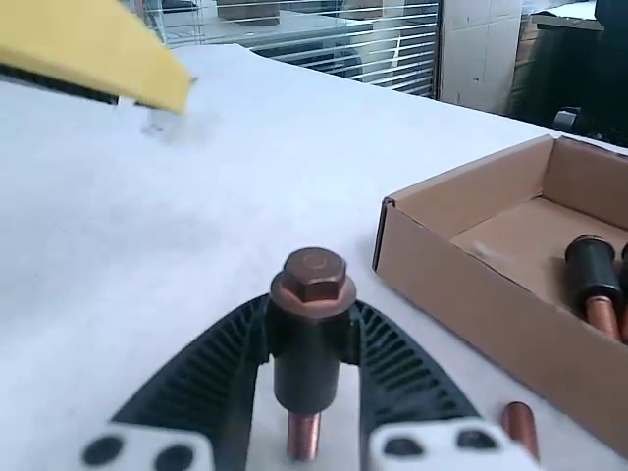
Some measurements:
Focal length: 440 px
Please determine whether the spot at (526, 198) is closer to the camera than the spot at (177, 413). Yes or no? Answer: no
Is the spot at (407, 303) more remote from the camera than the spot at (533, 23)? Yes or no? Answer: no
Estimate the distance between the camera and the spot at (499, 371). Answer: roughly 17.6 centimetres
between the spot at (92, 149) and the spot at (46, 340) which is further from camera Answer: the spot at (92, 149)
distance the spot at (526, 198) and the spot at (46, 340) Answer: roughly 27.0 centimetres
